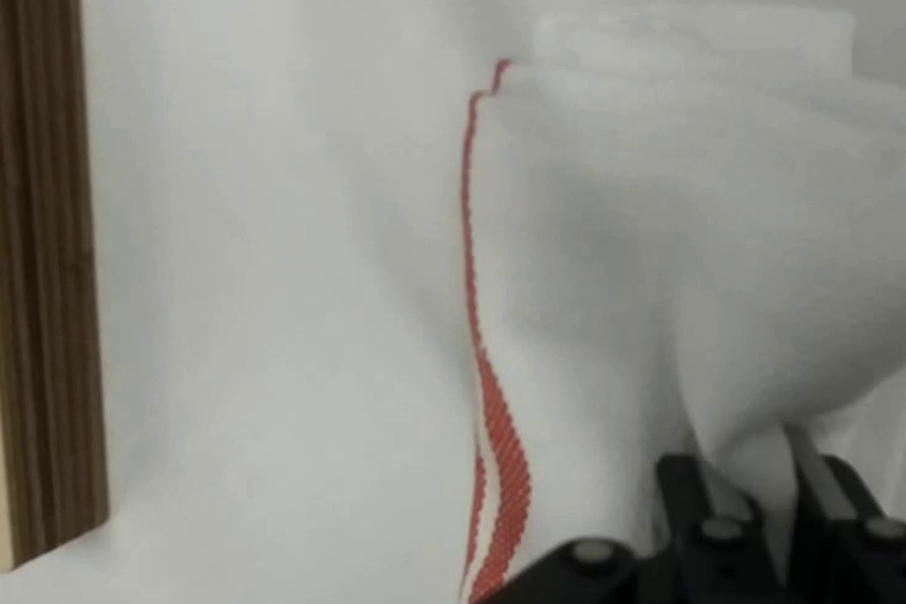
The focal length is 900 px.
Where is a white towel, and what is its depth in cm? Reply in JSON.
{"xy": [751, 223], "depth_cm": 14.8}
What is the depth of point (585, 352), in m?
0.166
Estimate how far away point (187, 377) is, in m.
0.230
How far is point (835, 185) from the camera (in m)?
0.147
